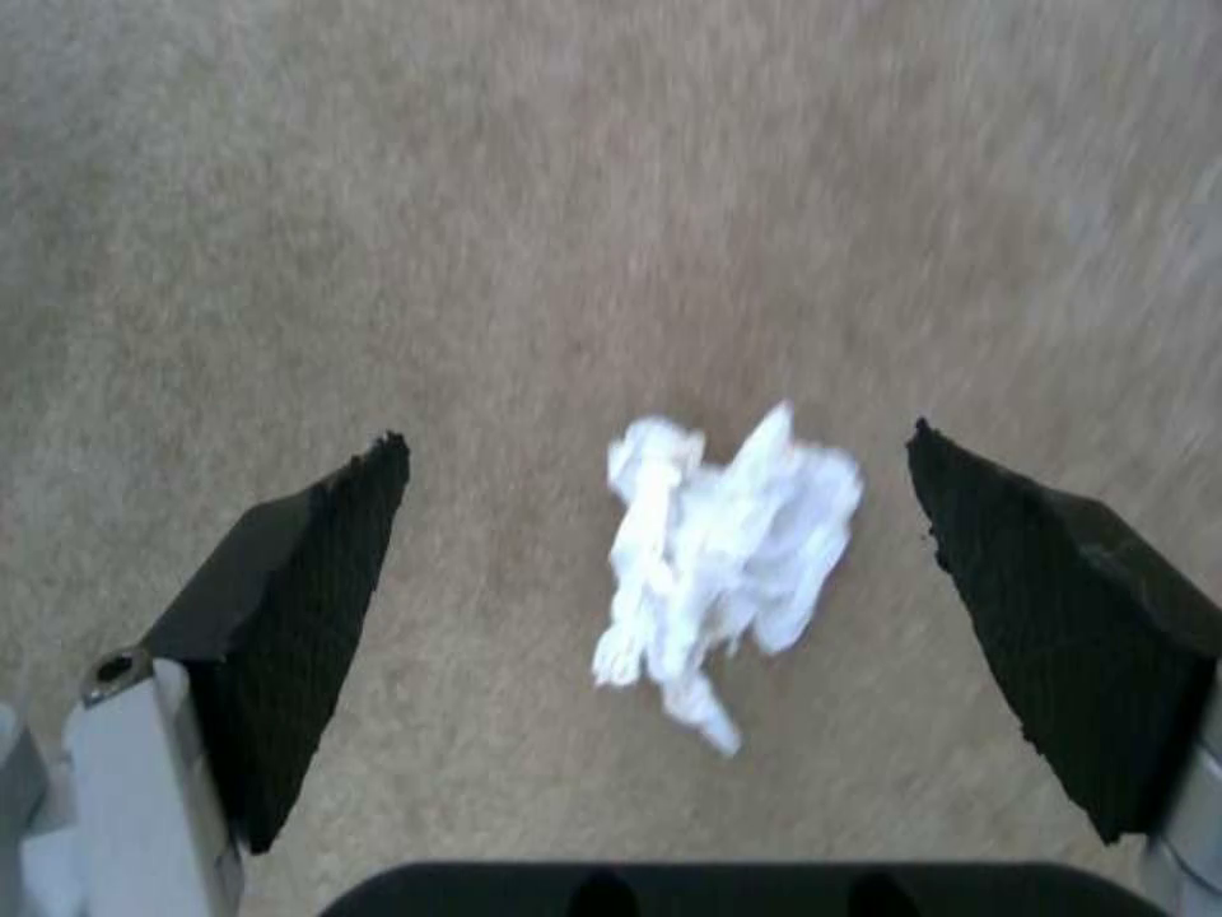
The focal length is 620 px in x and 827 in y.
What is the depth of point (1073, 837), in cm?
20.1
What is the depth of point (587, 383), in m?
0.247
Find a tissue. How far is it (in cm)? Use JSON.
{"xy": [719, 561], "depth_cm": 21.1}
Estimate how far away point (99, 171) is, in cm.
27.8
